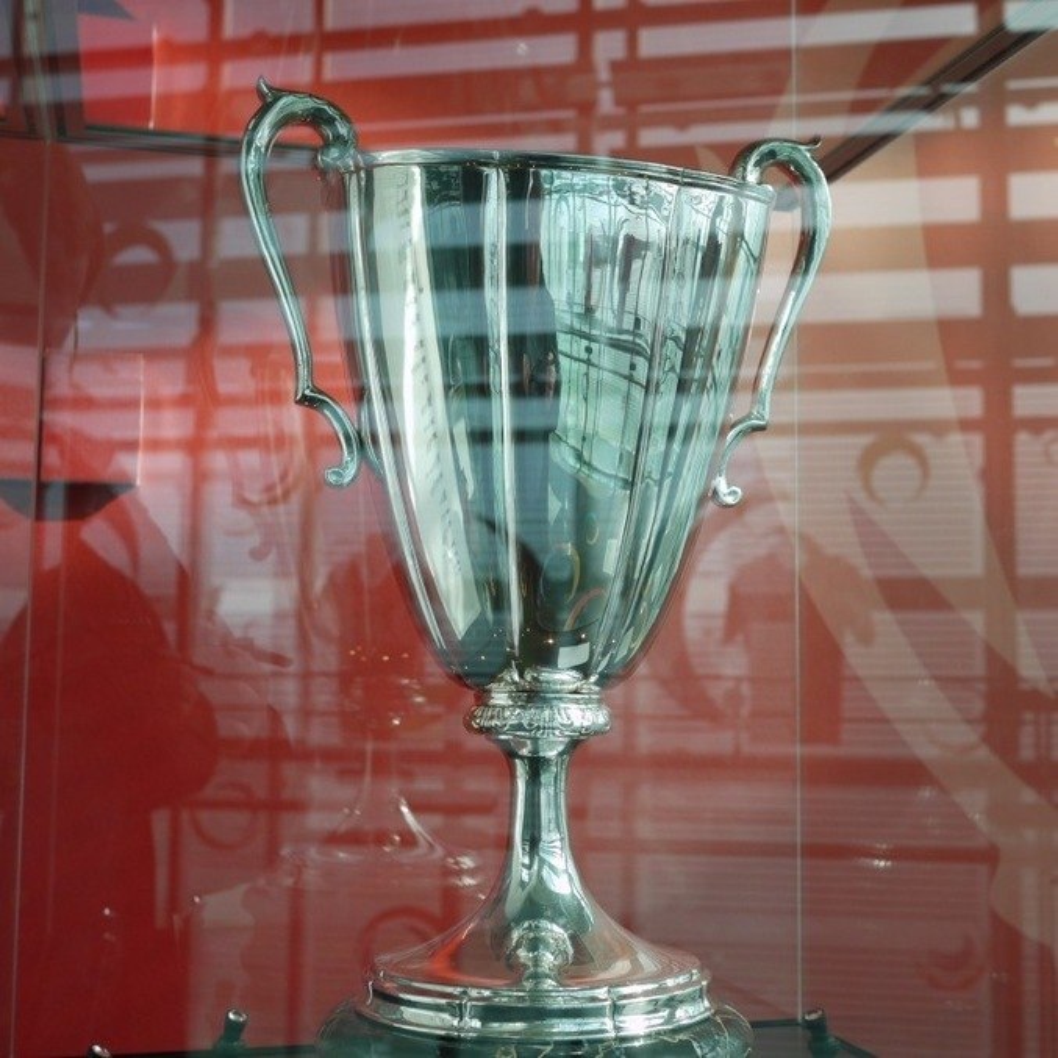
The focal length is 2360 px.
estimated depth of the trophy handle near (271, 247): 1.161 meters.
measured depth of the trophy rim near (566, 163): 1.128 meters.
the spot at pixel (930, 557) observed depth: 1.377 meters.
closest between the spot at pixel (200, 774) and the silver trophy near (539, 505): The silver trophy near (539, 505).
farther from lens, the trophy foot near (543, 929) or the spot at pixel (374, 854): The spot at pixel (374, 854).
